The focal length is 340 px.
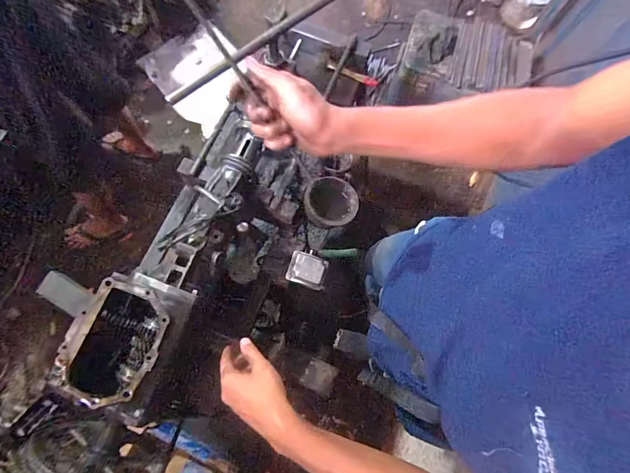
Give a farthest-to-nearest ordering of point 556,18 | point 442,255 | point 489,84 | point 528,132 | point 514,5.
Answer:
point 514,5
point 556,18
point 489,84
point 442,255
point 528,132

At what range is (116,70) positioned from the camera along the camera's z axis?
1501mm

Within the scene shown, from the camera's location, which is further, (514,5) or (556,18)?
(514,5)

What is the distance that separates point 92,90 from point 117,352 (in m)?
1.32

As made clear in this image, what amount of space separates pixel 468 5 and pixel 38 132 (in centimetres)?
211.8

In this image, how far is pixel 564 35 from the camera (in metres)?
1.47

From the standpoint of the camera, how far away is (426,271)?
51.3 centimetres

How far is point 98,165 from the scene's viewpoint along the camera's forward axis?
143.6 cm

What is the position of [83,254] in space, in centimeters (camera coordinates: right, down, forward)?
(-100.4, 8.1, 144.6)

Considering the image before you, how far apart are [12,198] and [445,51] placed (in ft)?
5.74

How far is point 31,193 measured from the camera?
133.0 cm

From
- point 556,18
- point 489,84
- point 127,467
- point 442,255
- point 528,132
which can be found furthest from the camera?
point 556,18

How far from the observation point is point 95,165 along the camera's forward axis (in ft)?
4.69

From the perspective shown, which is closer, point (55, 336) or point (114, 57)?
point (55, 336)

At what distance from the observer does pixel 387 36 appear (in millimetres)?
1834

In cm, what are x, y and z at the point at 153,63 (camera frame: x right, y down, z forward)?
(-78.4, -83.5, 163.5)

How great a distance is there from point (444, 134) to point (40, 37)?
1612 mm

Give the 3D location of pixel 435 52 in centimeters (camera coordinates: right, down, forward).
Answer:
(45.2, -69.4, 129.6)

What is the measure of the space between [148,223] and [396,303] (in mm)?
1408

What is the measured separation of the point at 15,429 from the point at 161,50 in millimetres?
1642

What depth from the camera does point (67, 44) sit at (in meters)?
1.34

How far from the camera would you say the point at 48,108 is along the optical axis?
1.32 metres
